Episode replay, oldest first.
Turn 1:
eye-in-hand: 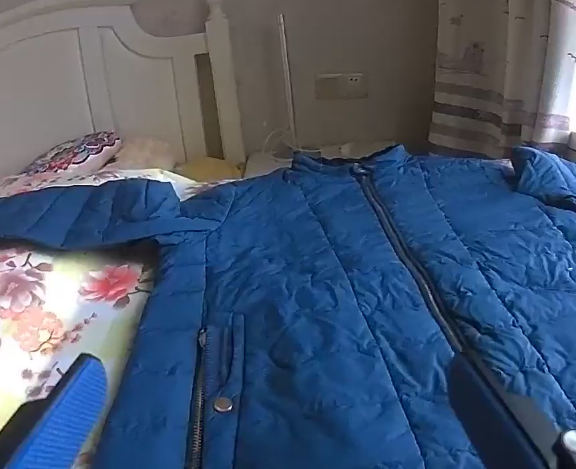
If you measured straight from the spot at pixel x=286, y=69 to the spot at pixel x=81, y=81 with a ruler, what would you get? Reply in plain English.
distance from the spot at pixel x=286, y=69 to the spot at pixel x=81, y=81 is roughly 70.7 cm
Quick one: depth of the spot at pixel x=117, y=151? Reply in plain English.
The picture puts the spot at pixel x=117, y=151 at a depth of 116.7 cm.
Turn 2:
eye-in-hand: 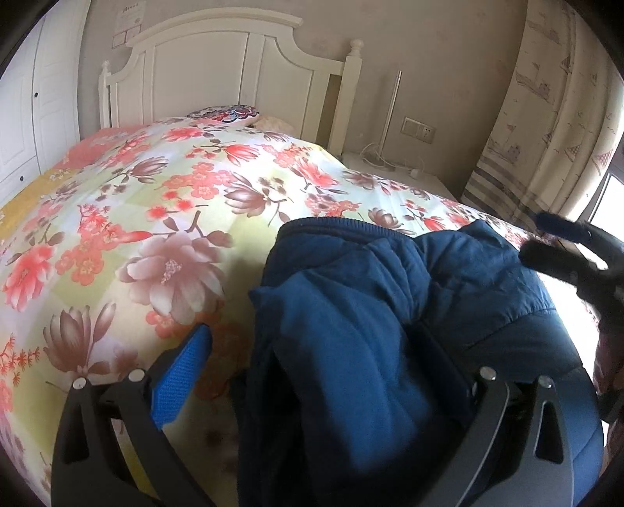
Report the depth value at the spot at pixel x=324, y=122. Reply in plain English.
Looking through the camera, the spot at pixel x=324, y=122 is about 97.2 cm away.
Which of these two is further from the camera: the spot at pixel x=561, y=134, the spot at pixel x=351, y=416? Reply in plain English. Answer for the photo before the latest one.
Between the spot at pixel x=561, y=134 and the spot at pixel x=351, y=416, the one lying at greater depth is the spot at pixel x=561, y=134.
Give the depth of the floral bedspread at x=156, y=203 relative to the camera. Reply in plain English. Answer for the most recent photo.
The floral bedspread at x=156, y=203 lies at roughly 18.3 cm from the camera.
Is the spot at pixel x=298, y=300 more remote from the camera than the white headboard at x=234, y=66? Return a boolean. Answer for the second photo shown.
False
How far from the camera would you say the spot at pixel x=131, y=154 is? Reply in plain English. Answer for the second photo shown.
The spot at pixel x=131, y=154 is at a depth of 24.6 cm.
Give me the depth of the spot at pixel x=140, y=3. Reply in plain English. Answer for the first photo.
The z-distance from the camera to the spot at pixel x=140, y=3 is 114.4 cm.
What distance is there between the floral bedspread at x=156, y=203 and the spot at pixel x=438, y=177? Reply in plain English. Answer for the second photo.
In the real scene, the floral bedspread at x=156, y=203 and the spot at pixel x=438, y=177 are separated by 127.6 cm, point to point.
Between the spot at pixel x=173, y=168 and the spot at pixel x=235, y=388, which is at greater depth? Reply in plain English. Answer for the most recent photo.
Comparing the spot at pixel x=235, y=388 and the spot at pixel x=173, y=168, the more distant object is the spot at pixel x=173, y=168.
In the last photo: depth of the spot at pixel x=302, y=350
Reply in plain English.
The estimated depth of the spot at pixel x=302, y=350 from the camera is 7.9 cm.
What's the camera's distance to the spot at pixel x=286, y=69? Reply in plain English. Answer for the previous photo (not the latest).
The depth of the spot at pixel x=286, y=69 is 120.4 cm.
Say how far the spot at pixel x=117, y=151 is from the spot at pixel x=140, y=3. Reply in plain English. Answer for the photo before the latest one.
Taking depth into account, the spot at pixel x=117, y=151 and the spot at pixel x=140, y=3 are 51.2 cm apart.
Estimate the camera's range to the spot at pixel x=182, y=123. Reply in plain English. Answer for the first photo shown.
The spot at pixel x=182, y=123 appears at a camera distance of 130.6 cm.
